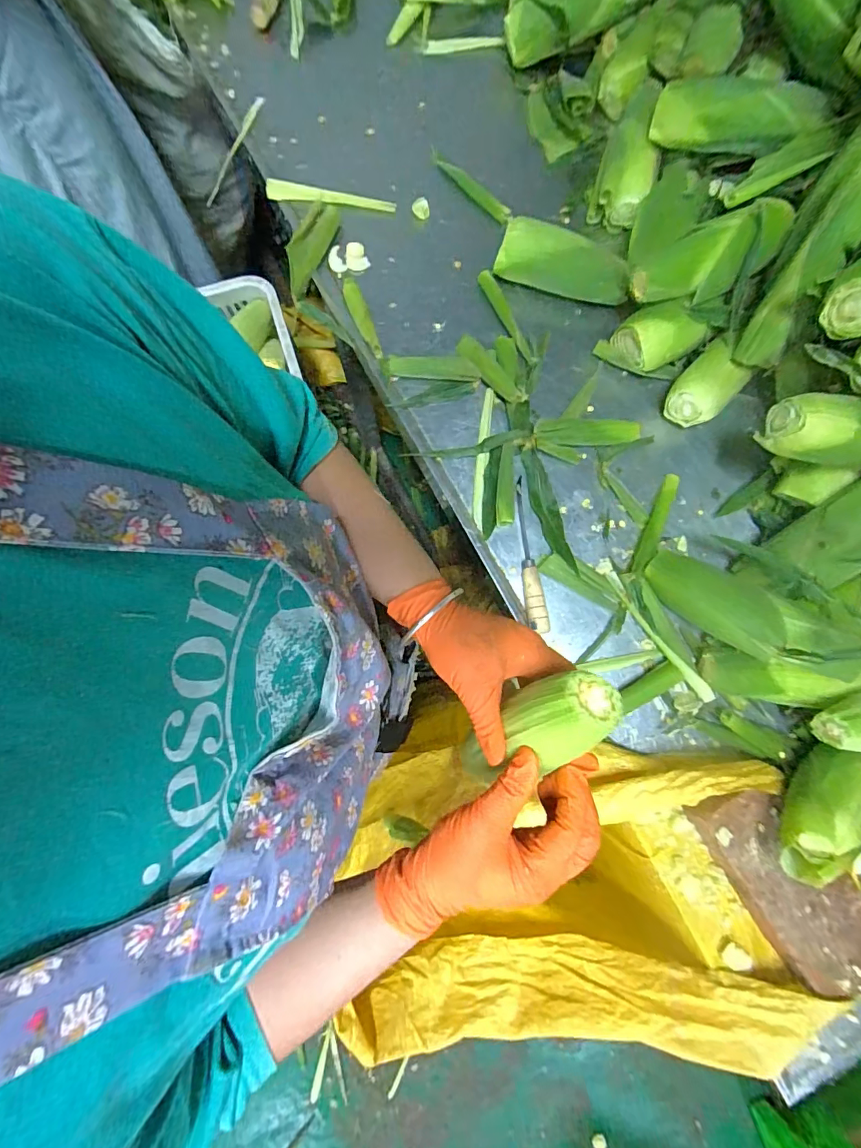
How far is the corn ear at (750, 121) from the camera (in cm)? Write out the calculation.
Opposite edges: (653, 110), (828, 119)
Real size ≈ 22.1 cm
Size in pixels = √((828 - 653)² + (119 - 110)²) = 175 px
Focal length ≈ 470 px
Depth = focal length × real size / size in pixels = 470 × 22.1 / 175 = 59.4 cm
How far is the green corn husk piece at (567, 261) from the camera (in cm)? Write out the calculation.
Opposite edges: (500, 244), (627, 282)
Real size ≈ 18.3 cm
Size in pixels = √((627 - 500)² + (282 - 244)²) = 133 px
Depth = focal length × real size / size in pixels = 470 × 18.3 / 133 = 64.7 cm
